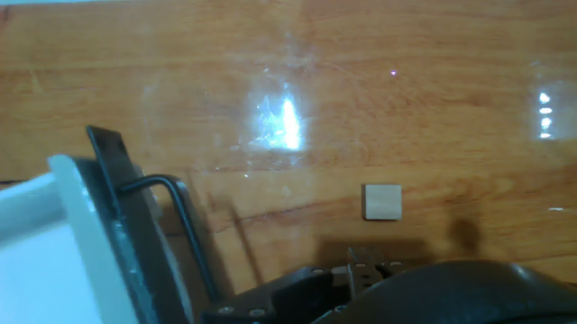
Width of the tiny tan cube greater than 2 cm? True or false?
true
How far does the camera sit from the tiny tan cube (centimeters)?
34.6 cm
